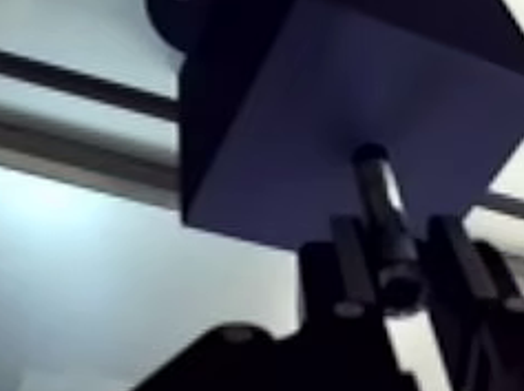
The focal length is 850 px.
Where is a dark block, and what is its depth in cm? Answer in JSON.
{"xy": [361, 47], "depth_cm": 19.3}
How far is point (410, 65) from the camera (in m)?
0.198
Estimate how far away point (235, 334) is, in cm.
13.1
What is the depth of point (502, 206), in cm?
33.3
